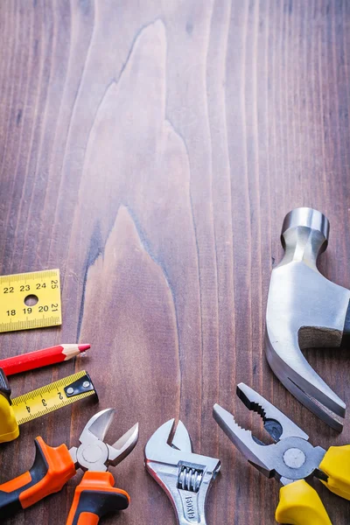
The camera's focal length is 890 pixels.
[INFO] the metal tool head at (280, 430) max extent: 2.7 inches
